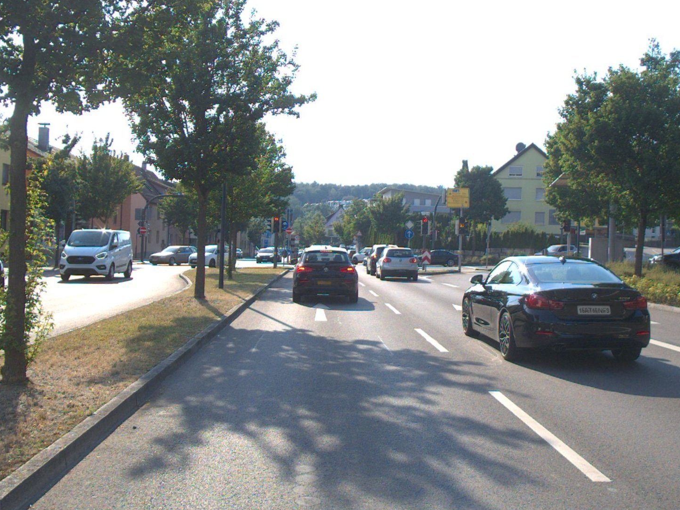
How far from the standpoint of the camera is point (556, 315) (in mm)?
9452

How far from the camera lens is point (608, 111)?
80.2 ft

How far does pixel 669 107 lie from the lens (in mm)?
23886

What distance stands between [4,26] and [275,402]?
13.1 ft

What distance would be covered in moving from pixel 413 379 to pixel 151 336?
4321 millimetres

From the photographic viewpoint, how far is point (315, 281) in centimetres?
1945

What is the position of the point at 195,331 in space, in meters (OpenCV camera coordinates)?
(-2.26, 1.14, 11.82)

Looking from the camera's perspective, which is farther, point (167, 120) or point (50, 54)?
point (167, 120)

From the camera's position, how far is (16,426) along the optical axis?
18.6ft

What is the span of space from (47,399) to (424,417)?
3.34 metres

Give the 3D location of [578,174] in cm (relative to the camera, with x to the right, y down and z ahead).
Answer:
(882, -284, 2792)

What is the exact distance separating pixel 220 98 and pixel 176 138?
4.48 ft

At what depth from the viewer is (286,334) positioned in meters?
13.1

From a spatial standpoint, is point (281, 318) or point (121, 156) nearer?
point (281, 318)

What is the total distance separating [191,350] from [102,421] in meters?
3.89

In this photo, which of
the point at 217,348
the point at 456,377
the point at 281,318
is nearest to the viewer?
the point at 456,377

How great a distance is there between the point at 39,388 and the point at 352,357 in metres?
4.39

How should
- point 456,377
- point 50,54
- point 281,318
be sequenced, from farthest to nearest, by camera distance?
point 281,318, point 456,377, point 50,54

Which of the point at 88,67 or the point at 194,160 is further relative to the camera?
the point at 194,160

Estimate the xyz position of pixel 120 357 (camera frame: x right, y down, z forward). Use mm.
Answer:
(-2700, 1192, 9290)

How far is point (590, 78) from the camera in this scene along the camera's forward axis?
2668 centimetres

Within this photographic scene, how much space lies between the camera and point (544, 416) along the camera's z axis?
688 cm

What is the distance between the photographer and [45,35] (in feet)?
19.9
